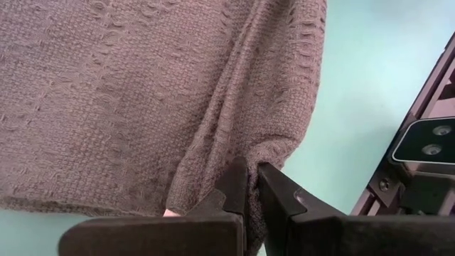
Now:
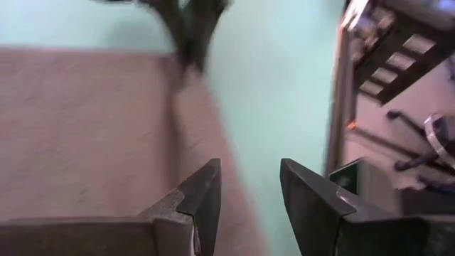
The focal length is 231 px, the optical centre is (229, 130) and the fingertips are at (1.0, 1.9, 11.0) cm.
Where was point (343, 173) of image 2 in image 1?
[440, 123]
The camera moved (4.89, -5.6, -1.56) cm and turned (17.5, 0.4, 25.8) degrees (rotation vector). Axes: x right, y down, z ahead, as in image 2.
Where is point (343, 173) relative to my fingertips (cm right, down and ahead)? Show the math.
Match in image 1: (440, 123)
Lens distortion: small
Corrected for the turn = (440, 123) rotated by (-17.5, -0.4, -25.8) degrees = (424, 102)
Shift in x = 424 − 343 = 81 px
Pixels from centre = 424 − 229 = 195 px
Depth = (focal length × move right − pixels from centre × move ahead) ÷ shift = (231 × 4.89 − 195 × (-1.56)) ÷ 81 = (1129.59 − (-304.2)) ÷ 81 = 1433.79 ÷ 81 = 17.7 cm
Right of the camera = (x − centre x) × depth ÷ focal length = (343 − 229) × 17.7 ÷ 231 = 8.7 cm
Down from the camera = (y − centre y) × depth ÷ focal length = (173 − 130) × 17.7 ÷ 231 = 3.3 cm
From the fingertips = (right, down, depth) − fingertips = (8.7, 3.3, 17.7) − (1.0, 1.9, 11.0) = (7.7, 1.4, 6.7) cm
Between the fingers? no
